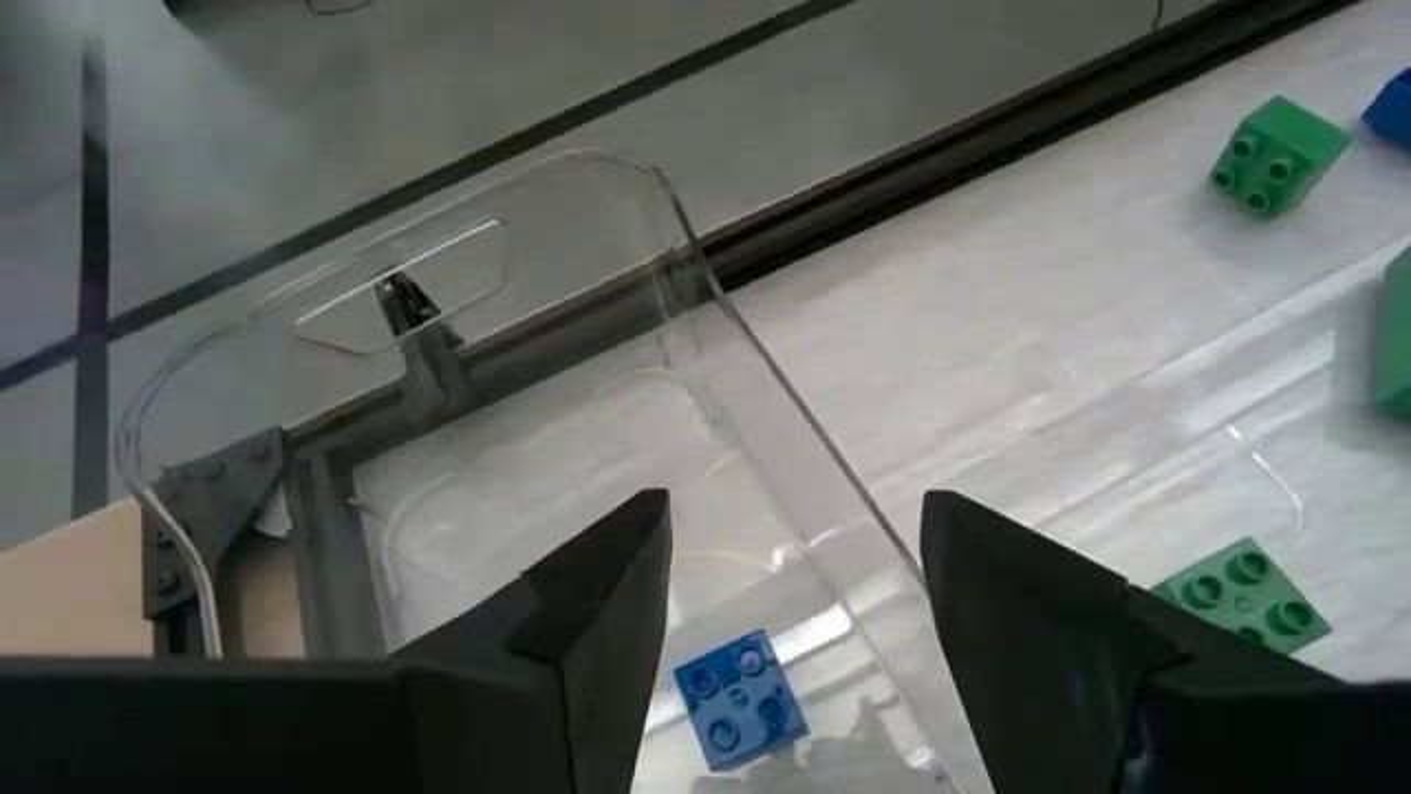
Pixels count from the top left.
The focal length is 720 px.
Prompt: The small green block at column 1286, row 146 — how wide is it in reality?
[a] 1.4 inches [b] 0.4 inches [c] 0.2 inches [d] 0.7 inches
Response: [a] 1.4 inches

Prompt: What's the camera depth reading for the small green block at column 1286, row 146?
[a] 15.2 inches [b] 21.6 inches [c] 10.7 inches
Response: [c] 10.7 inches

